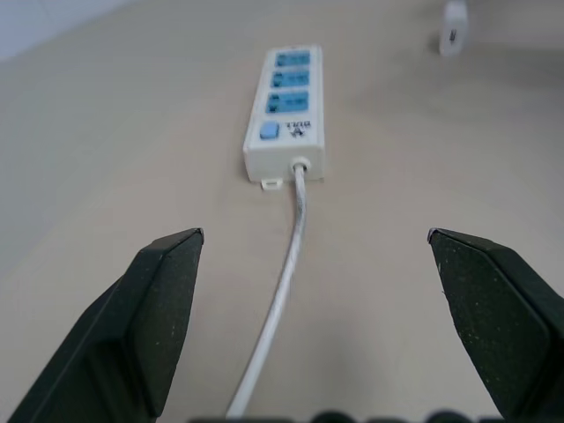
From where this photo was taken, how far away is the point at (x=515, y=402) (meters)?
0.067m

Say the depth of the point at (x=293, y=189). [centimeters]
25.0cm

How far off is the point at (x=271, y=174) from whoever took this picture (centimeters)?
25.1cm

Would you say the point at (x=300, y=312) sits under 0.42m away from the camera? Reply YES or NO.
YES

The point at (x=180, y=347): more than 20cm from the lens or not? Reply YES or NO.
NO

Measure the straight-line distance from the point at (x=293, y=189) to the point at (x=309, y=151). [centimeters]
3.1cm

